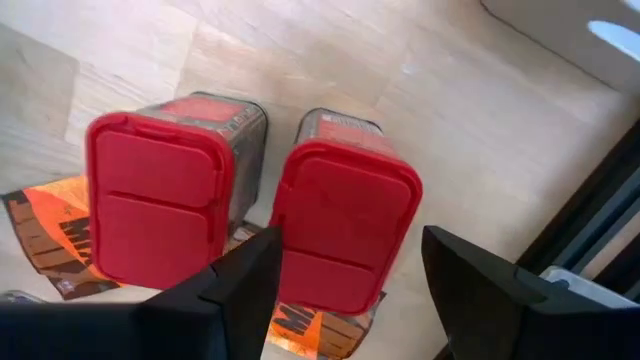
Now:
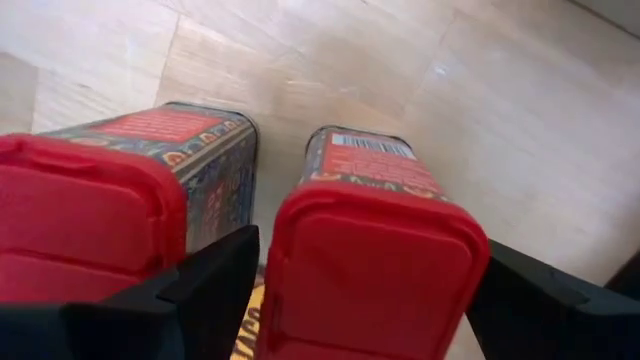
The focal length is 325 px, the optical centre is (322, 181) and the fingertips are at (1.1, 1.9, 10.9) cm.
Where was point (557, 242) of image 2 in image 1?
[498, 206]
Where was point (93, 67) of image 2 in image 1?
[125, 61]
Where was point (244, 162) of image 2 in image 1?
[258, 142]
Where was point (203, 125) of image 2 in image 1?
[233, 110]
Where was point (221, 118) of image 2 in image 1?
[242, 106]
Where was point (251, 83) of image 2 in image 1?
[257, 77]
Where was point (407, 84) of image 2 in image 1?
[381, 80]
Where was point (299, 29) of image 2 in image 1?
[296, 36]
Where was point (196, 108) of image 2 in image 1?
[220, 97]
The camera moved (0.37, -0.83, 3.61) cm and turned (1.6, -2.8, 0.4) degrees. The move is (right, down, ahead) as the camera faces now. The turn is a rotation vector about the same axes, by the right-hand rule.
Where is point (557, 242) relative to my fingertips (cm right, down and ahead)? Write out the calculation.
Match in image 1: (498, 206)
Lens distortion: small
With the camera's turn undone = (498, 206) rotated by (-1.6, 2.8, -0.4) degrees = (520, 215)
Parallax in x = 520 - 557 = -37 px
Pixels from centre = 520 - 322 = 198 px
Depth = (focal length * move right - pixels from centre * move ahead) / parallax = (325 * 0.37 - 198 * 3.61) / (-37) = (120.25 - 714.78) / (-37) = -594.53 / (-37) = 16.1 cm
Right of the camera: about 11.8 cm
Down from the camera: about 3.1 cm
From the fingertips = (right, down, depth) - fingertips = (11.8, 3.1, 16.1) - (1.1, 1.9, 10.9) = (10.7, 1.2, 5.2) cm
Between the fingers? no
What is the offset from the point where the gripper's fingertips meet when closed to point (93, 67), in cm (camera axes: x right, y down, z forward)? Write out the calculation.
Match in image 1: (125, 61)
Lens distortion: small
With the camera's turn undone = (125, 61) rotated by (-1.6, 2.8, -0.4) degrees = (147, 76)
Parallax in x = 147 - 93 = 54 px
Pixels from centre = 147 - 322 = -175 px
Depth = (focal length * move right - pixels from centre * move ahead) / parallax = (325 * 0.37 - (-175) * 3.61) / 54 = (120.25 - (-631.75)) / 54 = 752 / 54 = 13.9 cm
Right of the camera = (x - centre x) * depth / focal length = (93 - 322) * 13.9 / 325 = -9.8 cm
Down from the camera = (y - centre y) * depth / focal length = (67 - 181) * 13.9 / 325 = -4.9 cm
From the fingertips = (right, down, depth) - fingertips = (-9.8, -4.9, 13.9) - (1.1, 1.9, 10.9) = (-10.9, -6.8, 3.0) cm
Between the fingers? no
